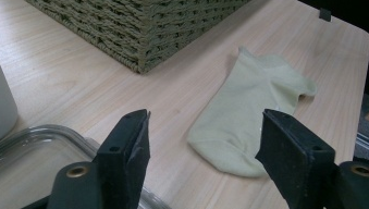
the pale green sock near (246,116) camera distance (m) = 0.22
further back: pixel (139,192) or pixel (277,5) = pixel (277,5)
est. distance pixel (301,155) to the pale green sock near (246,116) (m) = 0.15
